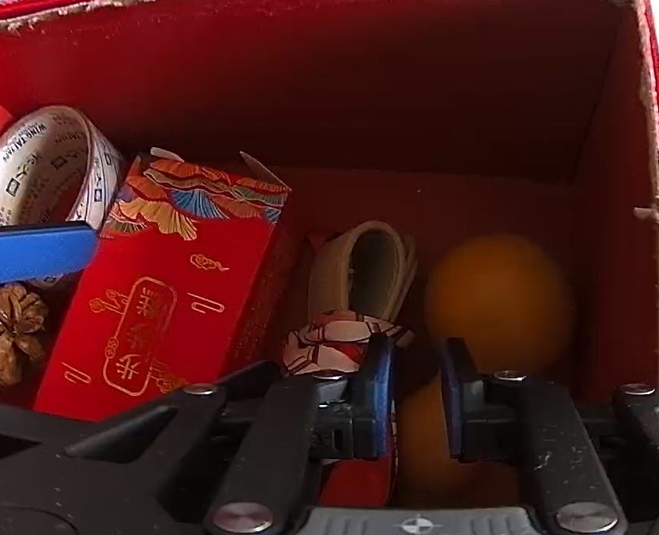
Prompt: What's the camera's distance to the red box seen at (646, 166) in centimeters? Round it.
Response: Approximately 12 cm.

Prompt: Of the two, the surface at (650, 256) and the surface at (167, 50), which is closest to the camera?
Response: The surface at (650, 256).

Prompt: Pick the nearer of the surface at (374, 1) and the surface at (325, 287).
Response: The surface at (374, 1).

Prompt: Which is farther from the spot the photo was taken from, the surface at (526, 160) or the surface at (632, 187)?
Response: The surface at (526, 160).

Prompt: Estimate how far from the lens the surface at (12, 212) is. Answer in centimeters. Round it.
Response: Approximately 28 cm.

